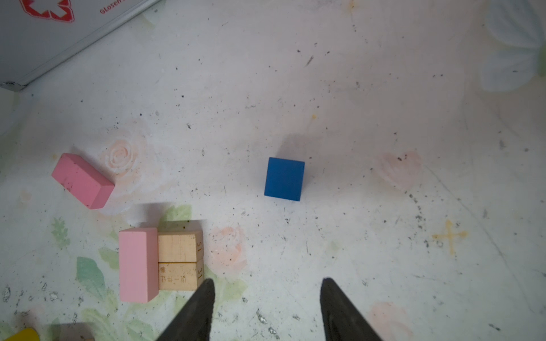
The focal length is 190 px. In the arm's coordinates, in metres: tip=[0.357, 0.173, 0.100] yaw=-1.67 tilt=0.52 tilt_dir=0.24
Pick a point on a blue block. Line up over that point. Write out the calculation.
Blue block: pixel (285, 171)
Spot straight below the gripper: (282, 239)
Offset right in the image ≈ 0.004 m
Offset up in the image ≈ 0.059 m
Image right, in the arm's axes = (cos(yaw), sin(yaw)) = (cos(-1.67), sin(-1.67)) = (-0.099, -0.995)
Image up, in the arm's axes = (-sin(yaw), cos(yaw)) = (0.995, -0.099)
Move = offset right * image right + offset up * image up = 0.004 * (-0.099, -0.995) + 0.059 * (0.995, -0.099) = (0.058, -0.010) m
New position = tip + move = (0.357, 0.173) + (0.058, -0.010) = (0.415, 0.163) m
Length of the move = sqrt(0.058^2 + (-0.010)^2) = 0.059 m
Lined up to begin with (within 0.02 m)? 0.059 >= 0.02, so no
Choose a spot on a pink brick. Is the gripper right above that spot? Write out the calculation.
Pink brick: pixel (82, 180)
Spot straight below the gripper: (282, 239)
Offset right in the image ≈ -0.209 m
Offset up in the image ≈ 0.054 m
Image right, in the arm's axes = (cos(yaw), sin(yaw)) = (cos(-1.67), sin(-1.67)) = (-0.099, -0.995)
Image up, in the arm's axes = (-sin(yaw), cos(yaw)) = (0.995, -0.099)
Move = offset right * image right + offset up * image up = -0.209 * (-0.099, -0.995) + 0.054 * (0.995, -0.099) = (0.074, 0.203) m
New position = tip + move = (0.357, 0.173) + (0.074, 0.203) = (0.431, 0.376) m
Length of the move = sqrt(0.074^2 + 0.203^2) = 0.216 m
Lined up (within 0.02 m)? 0.216 >= 0.02, so no
